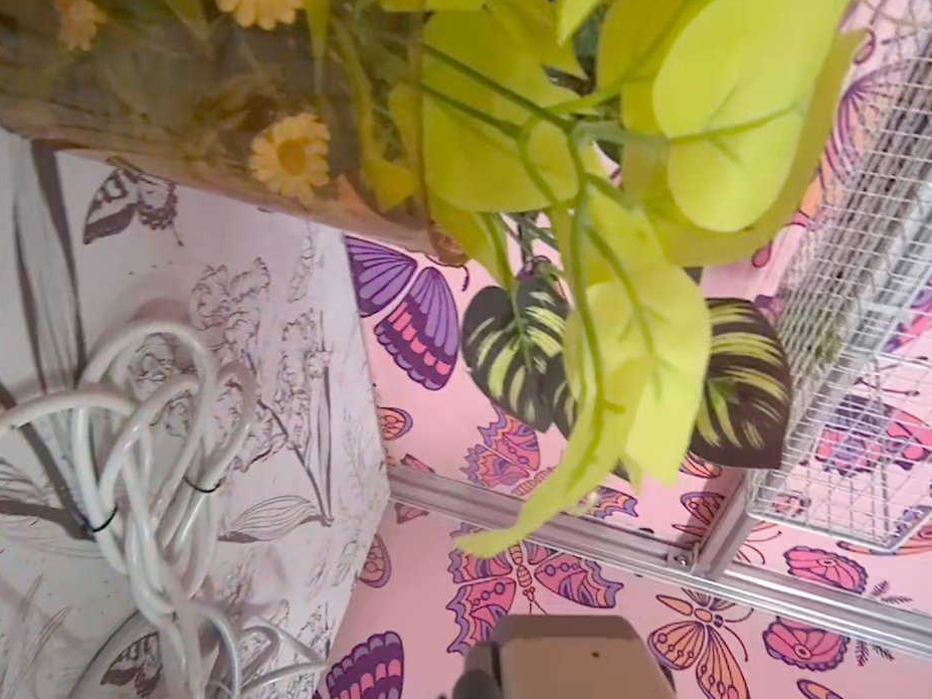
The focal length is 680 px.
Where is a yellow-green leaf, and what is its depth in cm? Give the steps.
Position in the image: (734, 83)
Edges: (665, 57), (805, 107)
Size in pixels = sqrt((805 - 665)^2 + (107 - 57)^2) = 149 px
Actual size ≈ 3.1 cm
Distance = focal length * actual size / size in pixels = 680 * 3.1 / 149 = 14.1 cm
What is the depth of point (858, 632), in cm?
77.8
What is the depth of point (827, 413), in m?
0.54
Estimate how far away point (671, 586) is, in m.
0.82
